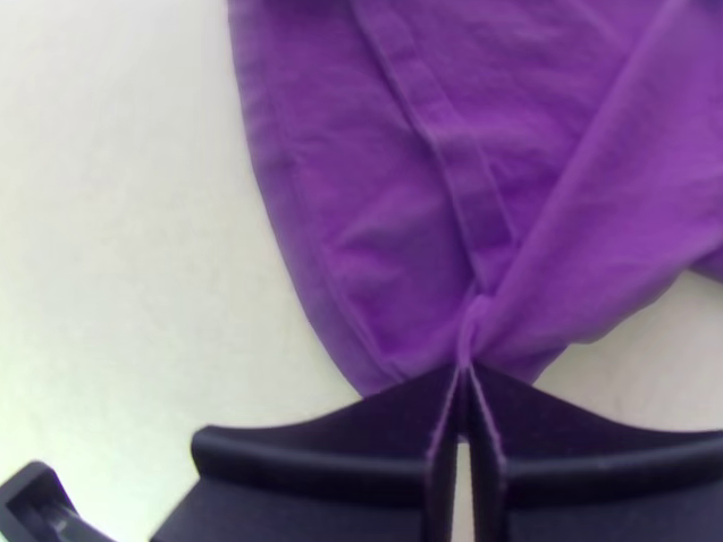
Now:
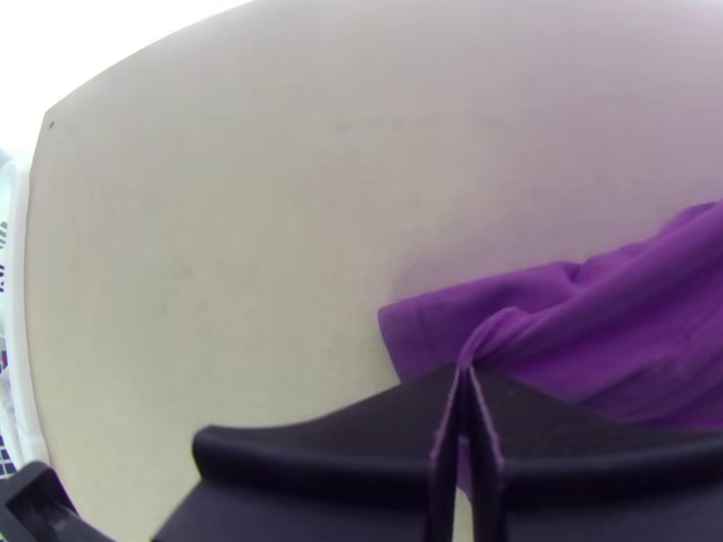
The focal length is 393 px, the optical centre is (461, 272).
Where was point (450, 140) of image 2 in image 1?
out of view
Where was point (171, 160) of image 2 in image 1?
out of view
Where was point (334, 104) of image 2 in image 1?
out of view
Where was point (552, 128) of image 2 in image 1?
out of view
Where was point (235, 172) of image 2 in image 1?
out of view
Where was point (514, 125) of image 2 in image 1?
out of view
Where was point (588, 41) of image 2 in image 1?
out of view
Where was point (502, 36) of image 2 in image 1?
out of view
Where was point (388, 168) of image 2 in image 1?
out of view
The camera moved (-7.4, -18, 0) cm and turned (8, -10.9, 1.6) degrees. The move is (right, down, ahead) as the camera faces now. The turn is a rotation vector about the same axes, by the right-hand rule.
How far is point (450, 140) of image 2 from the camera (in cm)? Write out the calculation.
Match in image 1: out of view, so can't triangulate
Estimated depth ≈ 18.9 cm
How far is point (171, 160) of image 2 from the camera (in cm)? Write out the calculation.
Match in image 1: out of view, so can't triangulate
Estimated depth ≈ 17.1 cm
